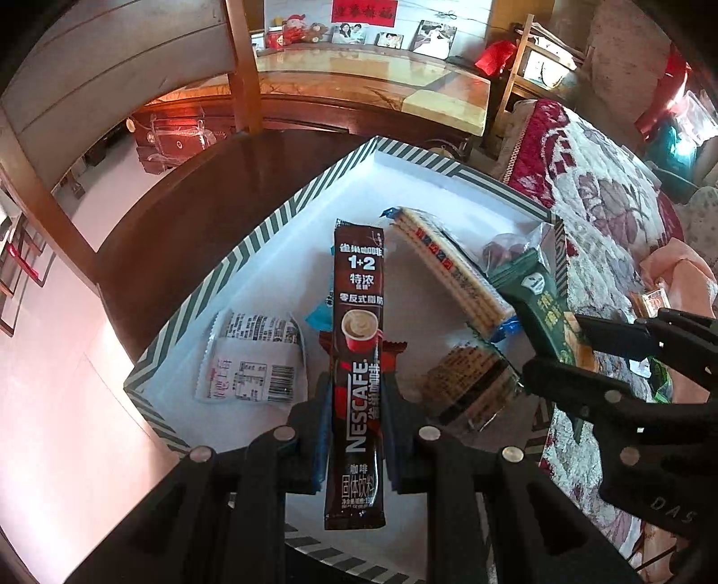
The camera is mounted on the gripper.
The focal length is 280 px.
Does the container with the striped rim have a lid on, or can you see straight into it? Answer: It has no lid on, so you can see straight into it.
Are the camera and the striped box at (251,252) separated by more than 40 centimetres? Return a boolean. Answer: False
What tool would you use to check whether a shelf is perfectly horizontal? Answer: A spirit level
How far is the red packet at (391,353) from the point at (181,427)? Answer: 13.8 centimetres.
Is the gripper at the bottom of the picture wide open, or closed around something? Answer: It is closed around a brown coffee stick.
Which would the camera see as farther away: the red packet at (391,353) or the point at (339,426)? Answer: The red packet at (391,353).
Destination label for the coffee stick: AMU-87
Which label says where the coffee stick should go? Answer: The coffee stick should go to AMU-87.
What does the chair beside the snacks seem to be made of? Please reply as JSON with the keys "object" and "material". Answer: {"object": "chair", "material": "wood"}
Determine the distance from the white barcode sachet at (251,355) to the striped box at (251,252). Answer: 7.7 centimetres.
